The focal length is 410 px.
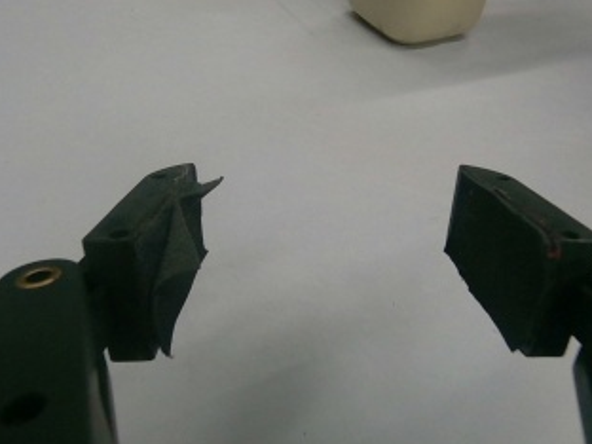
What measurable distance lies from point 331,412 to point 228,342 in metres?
0.039

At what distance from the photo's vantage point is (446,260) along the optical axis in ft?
0.541

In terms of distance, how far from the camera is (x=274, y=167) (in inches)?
7.69

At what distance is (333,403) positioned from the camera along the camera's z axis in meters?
0.125

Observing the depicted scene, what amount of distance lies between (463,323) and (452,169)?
87 millimetres

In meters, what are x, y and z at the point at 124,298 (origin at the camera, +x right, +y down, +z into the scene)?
(-0.032, 0.014, 0.078)

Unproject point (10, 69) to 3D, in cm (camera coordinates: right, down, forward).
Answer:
(-16.3, -8.7, 23.6)

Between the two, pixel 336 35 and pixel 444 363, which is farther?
pixel 336 35

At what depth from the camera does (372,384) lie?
0.426 ft

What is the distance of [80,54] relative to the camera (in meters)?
0.254

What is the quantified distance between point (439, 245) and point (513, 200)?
86 millimetres

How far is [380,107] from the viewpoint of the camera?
0.775ft

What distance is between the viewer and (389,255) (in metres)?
0.165

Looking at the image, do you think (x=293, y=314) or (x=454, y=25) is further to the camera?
(x=454, y=25)

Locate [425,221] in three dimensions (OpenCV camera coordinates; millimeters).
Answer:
(57, 0, 179)

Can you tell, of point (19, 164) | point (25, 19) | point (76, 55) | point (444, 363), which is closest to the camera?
point (444, 363)

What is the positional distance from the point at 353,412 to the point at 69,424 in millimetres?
93

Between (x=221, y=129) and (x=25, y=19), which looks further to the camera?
(x=25, y=19)

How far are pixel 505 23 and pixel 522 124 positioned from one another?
0.150 meters

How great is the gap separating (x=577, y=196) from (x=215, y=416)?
191mm

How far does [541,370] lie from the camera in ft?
0.447

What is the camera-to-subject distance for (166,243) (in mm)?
88

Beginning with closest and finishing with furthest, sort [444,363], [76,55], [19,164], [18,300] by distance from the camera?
1. [18,300]
2. [444,363]
3. [19,164]
4. [76,55]
